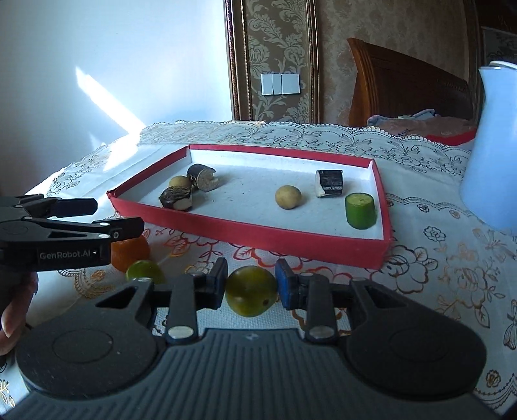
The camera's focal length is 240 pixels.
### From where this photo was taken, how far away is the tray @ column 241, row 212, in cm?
About 28.0cm.

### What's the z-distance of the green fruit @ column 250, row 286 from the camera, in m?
About 0.119m.

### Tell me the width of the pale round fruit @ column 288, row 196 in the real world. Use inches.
About 1.2in.

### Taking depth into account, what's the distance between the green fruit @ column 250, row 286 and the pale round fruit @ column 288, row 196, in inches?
About 6.2in.

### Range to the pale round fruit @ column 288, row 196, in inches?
About 10.3in.

